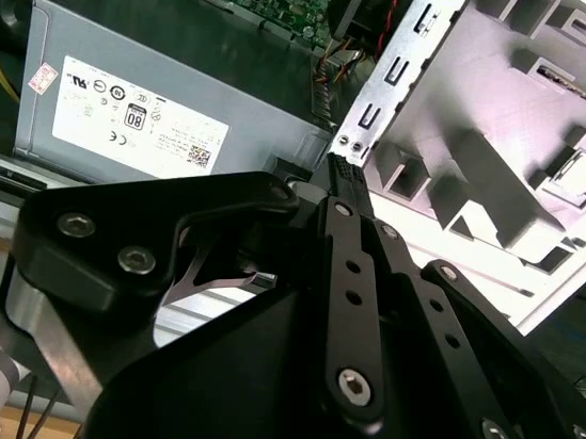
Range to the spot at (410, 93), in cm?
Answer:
34.5 cm.
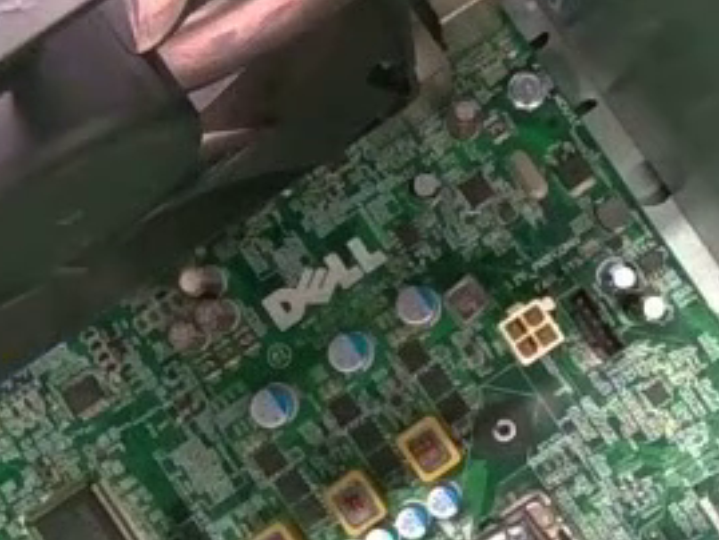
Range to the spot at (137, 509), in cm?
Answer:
22.3 cm.
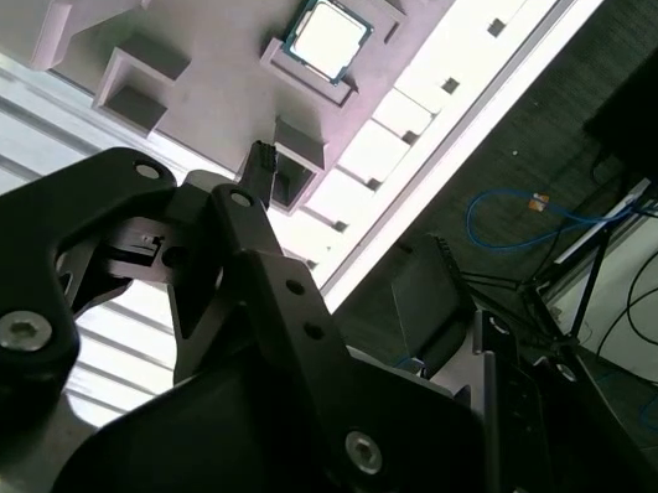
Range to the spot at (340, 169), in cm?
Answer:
33.2 cm.
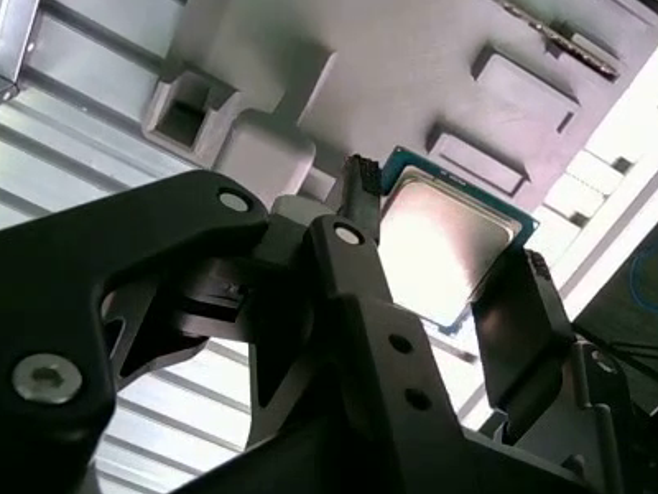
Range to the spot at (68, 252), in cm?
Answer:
8.4 cm.
